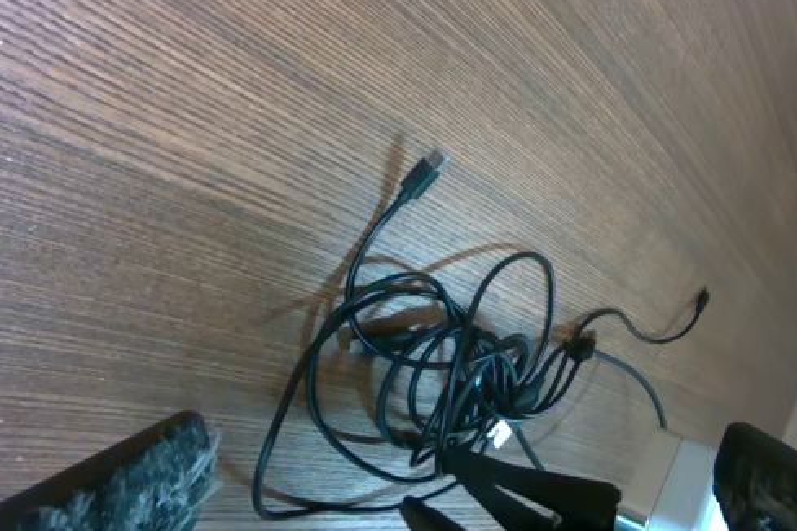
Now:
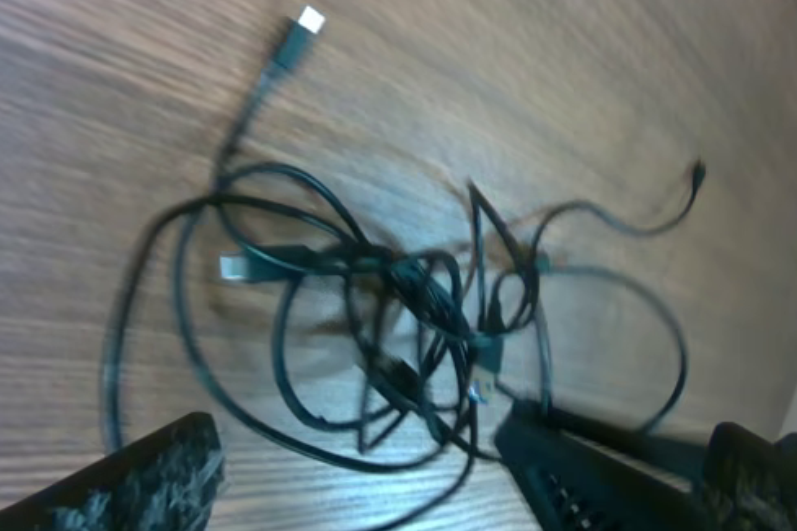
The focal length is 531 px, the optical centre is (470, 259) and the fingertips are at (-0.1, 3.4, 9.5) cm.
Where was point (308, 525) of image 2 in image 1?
out of view
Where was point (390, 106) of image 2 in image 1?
[435, 220]
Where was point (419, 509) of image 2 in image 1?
out of view
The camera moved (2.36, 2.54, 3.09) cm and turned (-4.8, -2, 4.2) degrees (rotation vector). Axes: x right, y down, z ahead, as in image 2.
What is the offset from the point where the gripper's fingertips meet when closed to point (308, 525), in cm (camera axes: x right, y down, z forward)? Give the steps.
Match in image 1: out of view, so can't triangulate
Depth ≈ 25.0 cm
Right of the camera ≈ -7.7 cm
Down from the camera ≈ 12.7 cm
From the fingertips = (right, down, depth) - fingertips = (-7.7, 12.7, 25.0) - (-0.1, 3.4, 9.5) = (-7.6, 9.3, 15.5) cm
Between the fingers? no
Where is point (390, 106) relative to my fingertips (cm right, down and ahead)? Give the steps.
Match in image 1: (435, 220)
Lens distortion: small
Without the rotation = (435, 220) rotated by (4.8, 2, -4.2) degrees = (449, 177)
Shift in y = 177 - 106 = 71 px
Pixels from centre = 177 - 259 = -82 px
Depth = (focal length × move down - pixels from centre × move ahead) / shift = (531 × 2.54 - (-82) × 3.09) / 71 = (1348.74 - (-253.38)) / 71 = 1602.12 / 71 = 22.6 cm
Right of the camera = (x - centre x) × depth / focal length = (390 - 470) × 22.6 / 531 = -3.4 cm
Down from the camera = (y - centre y) × depth / focal length = (106 - 259) × 22.6 / 531 = -6.5 cm
From the fingertips = (right, down, depth) - fingertips = (-3.4, -6.5, 22.6) - (-0.1, 3.4, 9.5) = (-3.3, -9.9, 13.1) cm
Between the fingers? no
